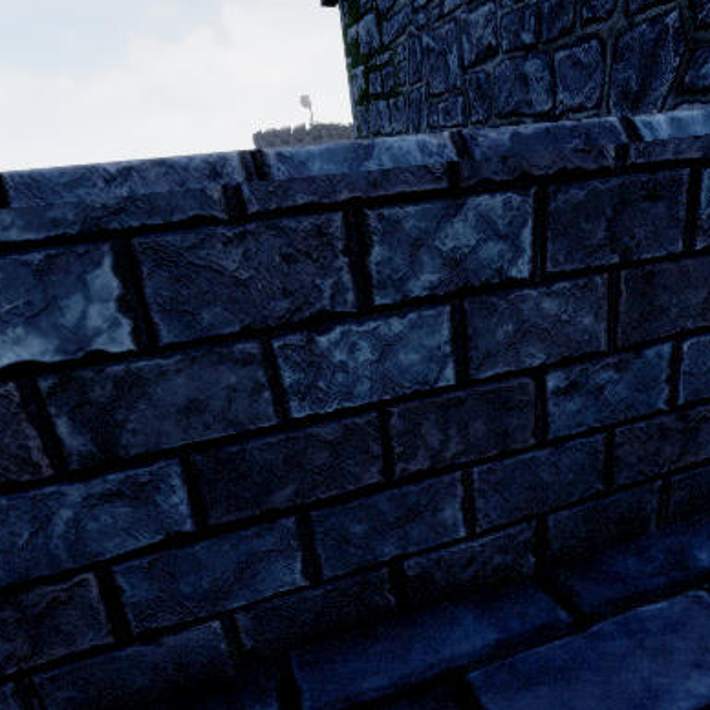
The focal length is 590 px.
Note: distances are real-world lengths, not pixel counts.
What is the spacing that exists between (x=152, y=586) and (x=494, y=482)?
0.74m

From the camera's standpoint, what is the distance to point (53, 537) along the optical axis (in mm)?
1057

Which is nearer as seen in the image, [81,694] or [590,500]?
[81,694]

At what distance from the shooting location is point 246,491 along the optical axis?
1.13 meters

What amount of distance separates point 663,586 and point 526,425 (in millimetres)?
532

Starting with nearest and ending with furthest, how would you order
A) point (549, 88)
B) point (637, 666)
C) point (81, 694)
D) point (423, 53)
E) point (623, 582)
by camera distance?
point (637, 666)
point (81, 694)
point (623, 582)
point (549, 88)
point (423, 53)

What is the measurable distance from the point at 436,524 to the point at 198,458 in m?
0.54

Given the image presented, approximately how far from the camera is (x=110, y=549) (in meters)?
1.09

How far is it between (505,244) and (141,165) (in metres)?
0.65

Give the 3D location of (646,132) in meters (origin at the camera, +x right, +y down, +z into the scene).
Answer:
(0.59, -0.44, 1.19)

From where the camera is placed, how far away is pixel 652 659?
1.08 m

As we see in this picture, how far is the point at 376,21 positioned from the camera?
7.38 meters

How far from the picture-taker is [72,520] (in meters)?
1.06

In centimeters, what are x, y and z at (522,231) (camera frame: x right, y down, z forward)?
(33, -24, 116)

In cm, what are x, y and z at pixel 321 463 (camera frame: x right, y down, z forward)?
(-6, 22, 116)

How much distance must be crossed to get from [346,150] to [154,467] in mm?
654

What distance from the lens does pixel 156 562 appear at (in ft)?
3.67

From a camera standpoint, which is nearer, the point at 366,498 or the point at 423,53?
the point at 366,498

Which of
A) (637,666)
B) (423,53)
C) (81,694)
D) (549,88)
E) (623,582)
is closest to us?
(637,666)

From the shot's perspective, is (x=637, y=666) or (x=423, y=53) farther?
(x=423, y=53)

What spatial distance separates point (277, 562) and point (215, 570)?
122 millimetres

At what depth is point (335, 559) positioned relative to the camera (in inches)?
48.1

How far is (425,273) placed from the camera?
112 cm
